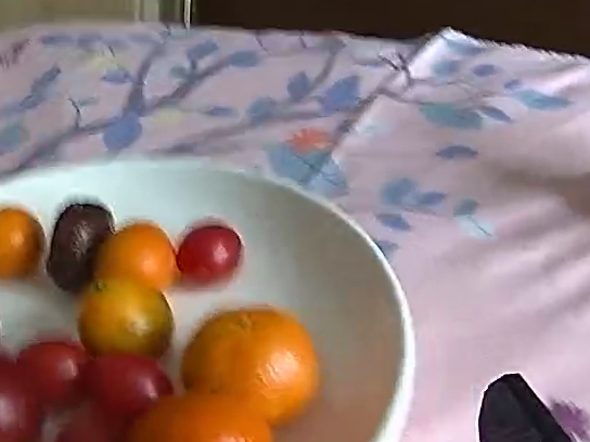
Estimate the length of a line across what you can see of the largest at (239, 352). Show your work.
Real size ~ 4.5 cm
Edges: (194, 333), (319, 386)
Apparent size = sqrt((319 - 194)**2 + (386 - 333)**2) = 136 px
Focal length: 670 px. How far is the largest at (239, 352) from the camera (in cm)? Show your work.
Depth = focal length * real size / apparent size = 670 * 4.5 / 136 = 22.2 cm
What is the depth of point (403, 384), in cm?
20.1
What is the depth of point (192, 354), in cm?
21.9
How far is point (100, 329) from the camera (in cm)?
24.1
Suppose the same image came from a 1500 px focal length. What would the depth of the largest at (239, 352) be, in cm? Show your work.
Depth = focal length * real size / apparent size = 1500 * 4.5 / 136 = 49.6 cm
